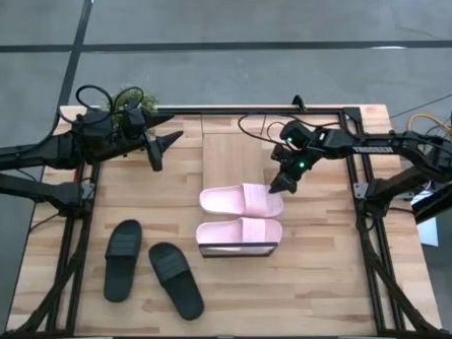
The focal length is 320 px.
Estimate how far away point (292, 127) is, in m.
0.873
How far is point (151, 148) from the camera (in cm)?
69.2
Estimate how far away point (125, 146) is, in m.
0.708
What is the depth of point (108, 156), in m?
0.704
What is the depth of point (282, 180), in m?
0.869
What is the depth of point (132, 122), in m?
0.660
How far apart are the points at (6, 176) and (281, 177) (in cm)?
69.4
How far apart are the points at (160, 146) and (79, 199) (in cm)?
38.0
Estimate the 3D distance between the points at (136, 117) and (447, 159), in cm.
64.8
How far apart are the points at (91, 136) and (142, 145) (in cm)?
13.4
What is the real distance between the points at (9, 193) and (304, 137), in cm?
76.5
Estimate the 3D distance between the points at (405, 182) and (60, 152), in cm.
79.9
